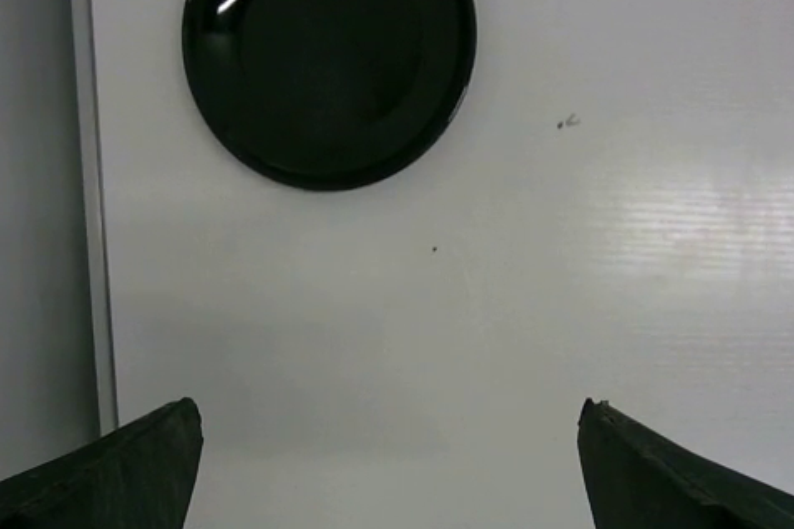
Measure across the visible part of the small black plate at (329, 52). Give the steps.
Physical size ≈ 14.7 cm
Edges: (184, 62), (472, 62)
Size in pixels = 472 - 184 = 288 px
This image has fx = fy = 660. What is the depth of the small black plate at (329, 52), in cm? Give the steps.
Depth = focal length × physical size / size in pixels = 660 × 14.7 / 288 = 33.7 cm
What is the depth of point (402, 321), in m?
0.360
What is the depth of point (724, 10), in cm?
32.3
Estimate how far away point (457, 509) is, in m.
0.372
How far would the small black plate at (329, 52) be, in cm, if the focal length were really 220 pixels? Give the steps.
Depth = focal length × physical size / size in pixels = 220 × 14.7 / 288 = 11.2 cm
